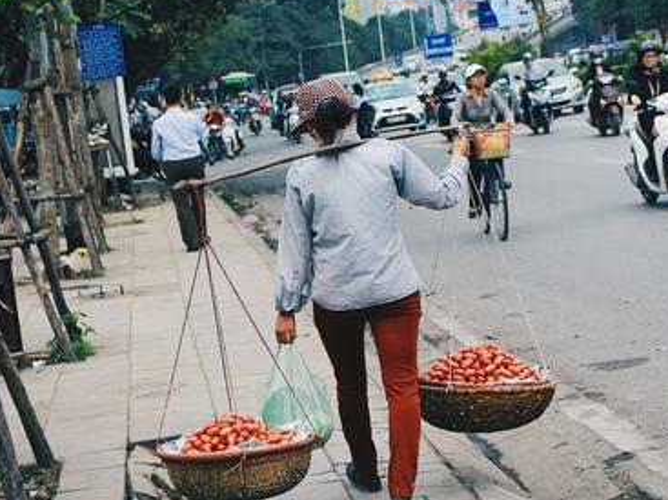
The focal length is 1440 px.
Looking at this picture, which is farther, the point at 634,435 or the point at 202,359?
the point at 202,359

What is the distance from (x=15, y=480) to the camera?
6.04m

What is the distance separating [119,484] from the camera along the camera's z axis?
660 centimetres

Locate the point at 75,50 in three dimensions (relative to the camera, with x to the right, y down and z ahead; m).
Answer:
(-4.04, -3.13, 22.61)

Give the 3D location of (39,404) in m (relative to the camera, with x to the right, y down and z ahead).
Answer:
(-1.78, 0.93, 8.75)

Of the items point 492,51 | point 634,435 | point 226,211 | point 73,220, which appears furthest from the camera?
point 492,51

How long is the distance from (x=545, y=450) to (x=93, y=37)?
16.8m

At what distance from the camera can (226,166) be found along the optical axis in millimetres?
39628

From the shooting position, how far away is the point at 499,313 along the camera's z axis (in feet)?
35.6

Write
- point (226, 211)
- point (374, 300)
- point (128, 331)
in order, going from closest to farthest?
1. point (374, 300)
2. point (128, 331)
3. point (226, 211)

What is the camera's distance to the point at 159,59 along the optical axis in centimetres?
3339

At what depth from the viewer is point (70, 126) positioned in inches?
697

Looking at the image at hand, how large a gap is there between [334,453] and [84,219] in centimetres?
864

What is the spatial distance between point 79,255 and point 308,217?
11703 mm

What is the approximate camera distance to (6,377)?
6693 millimetres

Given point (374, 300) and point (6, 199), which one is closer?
point (374, 300)

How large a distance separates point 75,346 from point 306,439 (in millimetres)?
5194

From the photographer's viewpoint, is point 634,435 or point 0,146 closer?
point 634,435

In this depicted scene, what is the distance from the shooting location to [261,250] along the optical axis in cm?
1724

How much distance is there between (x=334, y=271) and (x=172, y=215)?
61.9 ft

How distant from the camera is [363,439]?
6.05m

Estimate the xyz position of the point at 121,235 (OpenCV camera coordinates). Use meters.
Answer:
(-3.13, -0.22, 21.29)

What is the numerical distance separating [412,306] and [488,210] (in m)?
9.21
